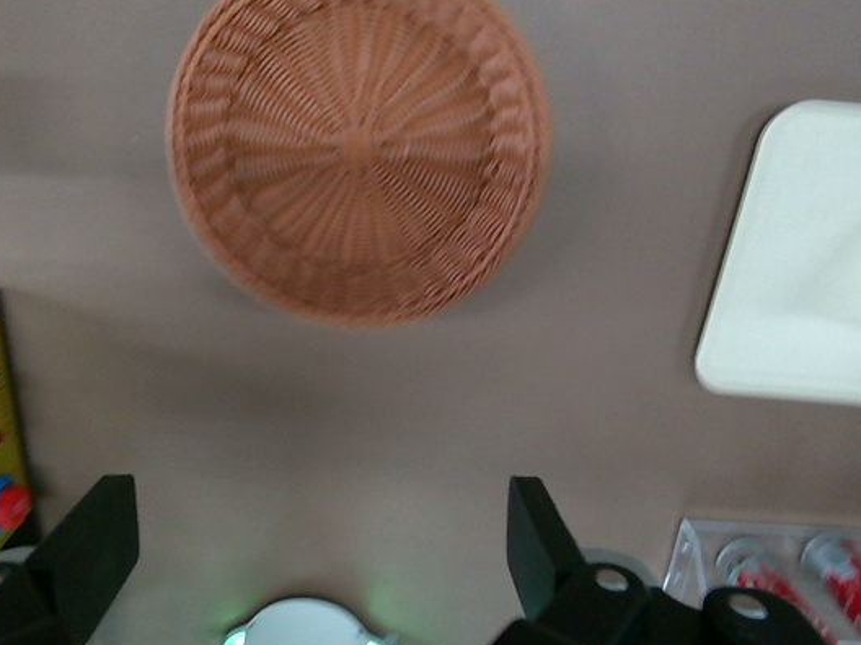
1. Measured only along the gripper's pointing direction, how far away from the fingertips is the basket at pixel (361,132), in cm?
38.1 centimeters
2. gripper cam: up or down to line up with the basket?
Up
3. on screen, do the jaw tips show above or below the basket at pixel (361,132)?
Below
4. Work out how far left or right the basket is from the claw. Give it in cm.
Right: 0.3 centimeters
